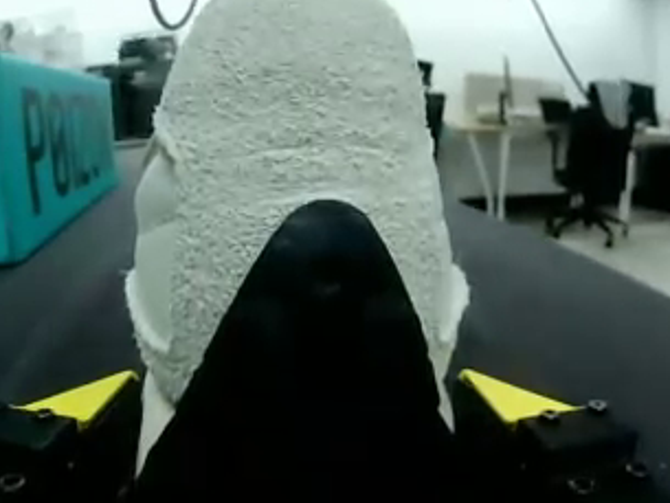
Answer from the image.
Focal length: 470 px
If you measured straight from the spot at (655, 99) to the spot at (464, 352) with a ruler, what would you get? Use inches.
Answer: 197.7
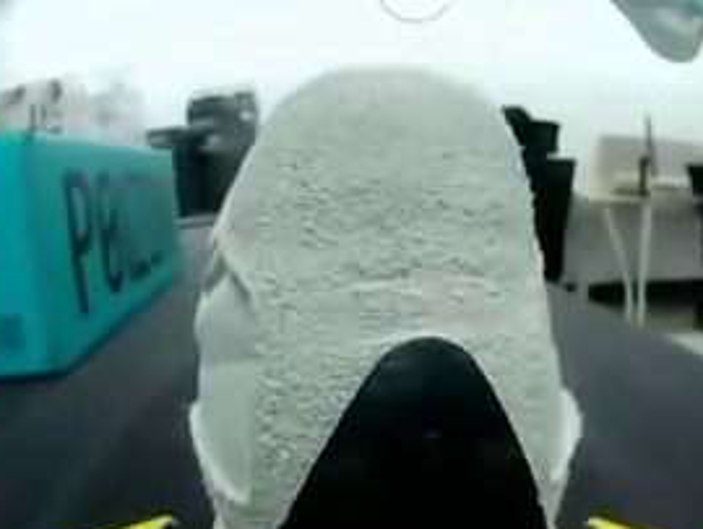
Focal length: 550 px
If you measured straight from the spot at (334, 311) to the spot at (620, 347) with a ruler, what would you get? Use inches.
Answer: 10.7
